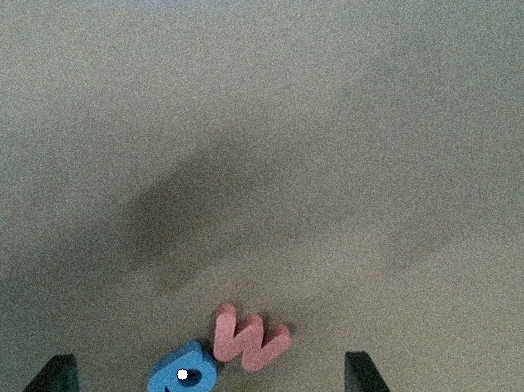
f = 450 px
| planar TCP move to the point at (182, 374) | 2 cm left / 3 cm down |
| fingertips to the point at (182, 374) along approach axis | 4 cm |
